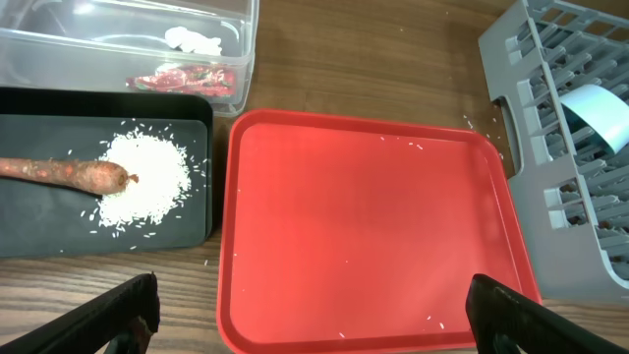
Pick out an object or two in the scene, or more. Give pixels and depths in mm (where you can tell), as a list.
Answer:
- black tray (49, 221): 334 mm
- clear tub (246, 59)
- carrot (69, 173): 331 mm
- wrapper (182, 79): 371 mm

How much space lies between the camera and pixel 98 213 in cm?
34.7

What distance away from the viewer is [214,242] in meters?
0.37

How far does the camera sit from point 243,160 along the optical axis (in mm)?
409

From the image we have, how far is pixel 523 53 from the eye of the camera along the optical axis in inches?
20.20

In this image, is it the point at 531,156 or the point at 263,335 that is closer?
the point at 263,335

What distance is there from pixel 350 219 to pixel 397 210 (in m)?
0.07

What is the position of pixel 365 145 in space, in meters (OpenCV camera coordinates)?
(0.072, -0.048, 0.460)

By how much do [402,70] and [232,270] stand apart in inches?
16.46

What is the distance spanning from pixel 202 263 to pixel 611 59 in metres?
0.78

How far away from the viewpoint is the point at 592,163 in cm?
43.5

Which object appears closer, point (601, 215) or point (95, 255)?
point (95, 255)

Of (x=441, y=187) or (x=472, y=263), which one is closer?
(x=472, y=263)

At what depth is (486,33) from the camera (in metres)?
0.59

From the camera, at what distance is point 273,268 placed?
0.37m

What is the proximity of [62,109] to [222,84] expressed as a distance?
0.19 m

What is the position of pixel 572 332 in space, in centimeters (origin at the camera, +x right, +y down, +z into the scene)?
(5.0, 3.0, 6.1)

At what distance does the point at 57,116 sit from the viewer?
37.8cm
